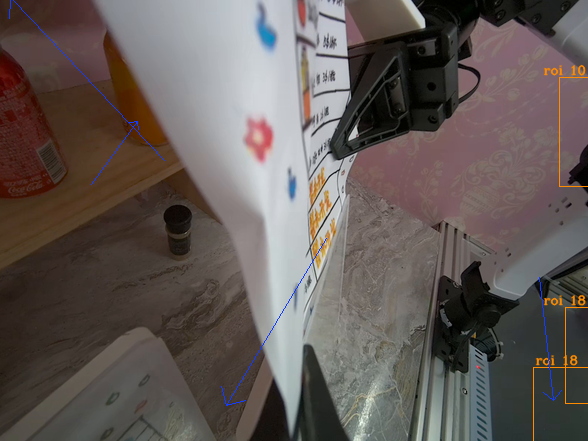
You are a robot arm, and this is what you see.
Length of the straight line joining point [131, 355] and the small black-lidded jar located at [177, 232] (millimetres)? 318 mm or so.
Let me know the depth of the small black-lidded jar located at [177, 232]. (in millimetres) 411 mm or so.
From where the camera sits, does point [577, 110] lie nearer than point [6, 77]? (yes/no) No
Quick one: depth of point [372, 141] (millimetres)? Around 210 mm.
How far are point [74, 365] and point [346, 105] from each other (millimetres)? About 456 mm apart.
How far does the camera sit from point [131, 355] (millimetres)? The depth is 117 mm.
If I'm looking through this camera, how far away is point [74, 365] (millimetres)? It's about 342 mm away.
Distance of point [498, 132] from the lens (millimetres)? Estimated at 586 mm.
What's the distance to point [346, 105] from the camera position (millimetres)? It's roughly 190 mm from the lens.
